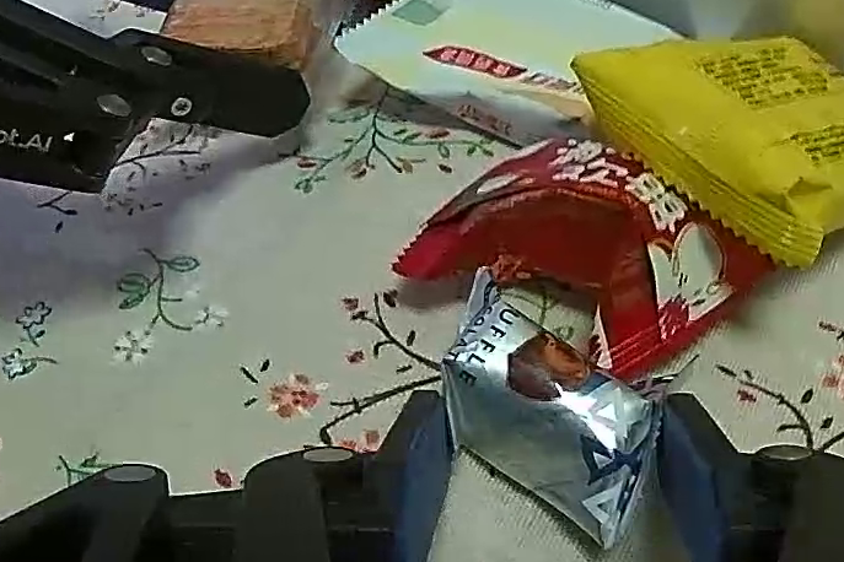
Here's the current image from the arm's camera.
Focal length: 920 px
Operator: Suppose the image is mirrored so that its left and right trade places. Is the yellow packet located at x=757, y=134 then on the left or right side?
Robot: left
Operator: Which way should I push the yellow packet located at x=757, y=134 to get it closer to the white packet located at x=480, y=54: left or right, from the camera's view?
Robot: left
Operator: A rope from the camera is just long enough to reach the white packet located at x=480, y=54. Would it reach the silver candy wrapper too?
Robot: yes
Operator: If the photo were a map with north at the top, would the red packet located at x=603, y=244 be north of the white packet located at x=480, y=54?
Robot: no
